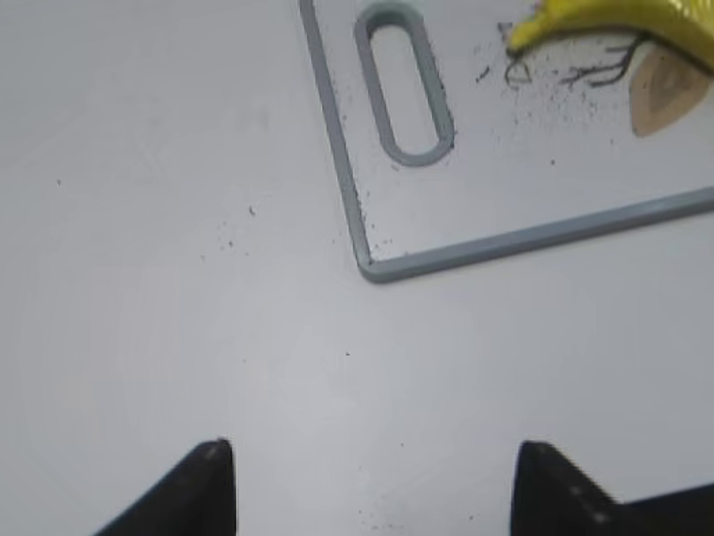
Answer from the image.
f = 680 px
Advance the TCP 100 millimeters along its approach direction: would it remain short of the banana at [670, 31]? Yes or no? Yes
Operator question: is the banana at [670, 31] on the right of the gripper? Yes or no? Yes
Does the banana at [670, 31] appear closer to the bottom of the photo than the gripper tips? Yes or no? No
